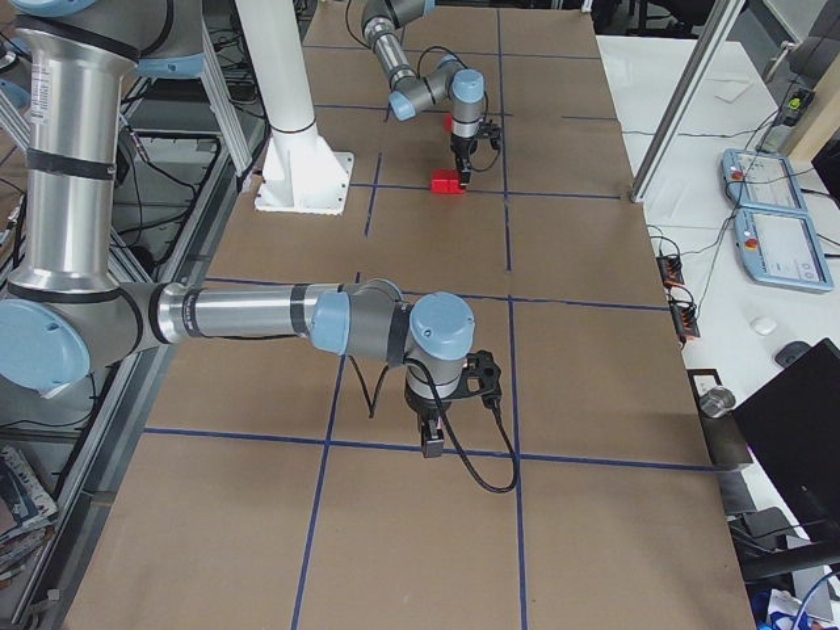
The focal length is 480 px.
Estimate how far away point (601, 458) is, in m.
1.004
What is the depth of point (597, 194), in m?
1.461
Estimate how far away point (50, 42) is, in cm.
51.6
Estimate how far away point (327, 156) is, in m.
1.382
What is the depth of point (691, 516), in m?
0.937
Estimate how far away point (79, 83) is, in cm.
53.9
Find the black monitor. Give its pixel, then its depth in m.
(792, 424), 0.855 m
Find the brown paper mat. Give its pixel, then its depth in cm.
(307, 494), 96.5 cm
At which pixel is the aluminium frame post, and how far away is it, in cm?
(721, 20), 101.9 cm
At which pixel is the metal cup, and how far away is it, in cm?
(715, 403), 108.5 cm
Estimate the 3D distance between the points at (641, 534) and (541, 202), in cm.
91.2
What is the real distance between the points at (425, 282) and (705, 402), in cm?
70.7
